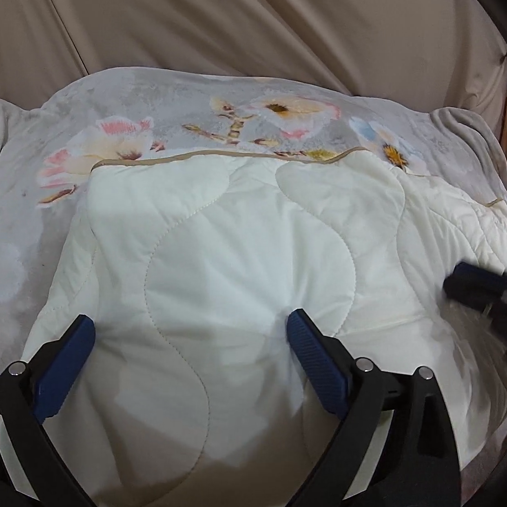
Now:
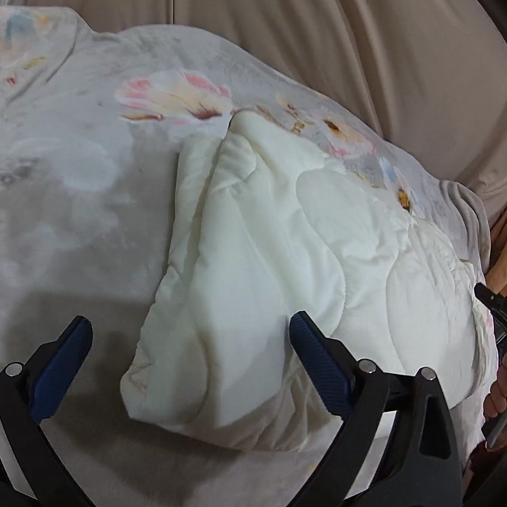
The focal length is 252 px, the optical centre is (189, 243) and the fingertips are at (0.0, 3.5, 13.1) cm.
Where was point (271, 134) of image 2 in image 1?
[110, 192]
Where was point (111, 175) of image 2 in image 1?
[19, 280]
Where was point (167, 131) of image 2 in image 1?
[76, 203]
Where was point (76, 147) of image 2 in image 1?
out of view
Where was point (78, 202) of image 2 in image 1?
out of view
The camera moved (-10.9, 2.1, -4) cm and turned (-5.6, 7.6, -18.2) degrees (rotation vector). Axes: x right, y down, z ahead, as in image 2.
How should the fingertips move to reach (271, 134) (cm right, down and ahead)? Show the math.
Match in image 1: (110, 192)
Lens distortion: large, but it mostly cancels out here
Corrected for the turn = (110, 192) rotated by (5.6, -7.6, 18.2) degrees = (95, 133)
Parallax in x = 95 − 271 = -176 px
Pixels from centre = 95 − 189 = -94 px
Depth = (focal length × move right − pixels from centre × move ahead) ÷ parallax = (252 × (-10.9) − (-94) × (-4)) ÷ (-176) = (-2746.8 − 376) ÷ (-176) = -3122.8 ÷ (-176) = 17.7 cm
Right of the camera ≈ 6.5 cm
Down from the camera ≈ -8.6 cm
Offset = (right, down, depth) − fingertips = (6.5, -8.6, 17.7) − (0.0, 3.5, 13.1) = (6.5, -12.1, 4.6) cm
Between the fingers? no
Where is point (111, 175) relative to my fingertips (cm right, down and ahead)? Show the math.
Match in image 1: (19, 280)
Lens distortion: too large to triangulate
Depth by eye ≈ 20.7 cm
Right of the camera ≈ -6.8 cm
Down from the camera ≈ -5.9 cm
Offset = (right, down, depth) − fingertips = (-6.8, -5.9, 20.7) − (0.0, 3.5, 13.1) = (-6.8, -9.4, 7.6) cm
Between the fingers? no
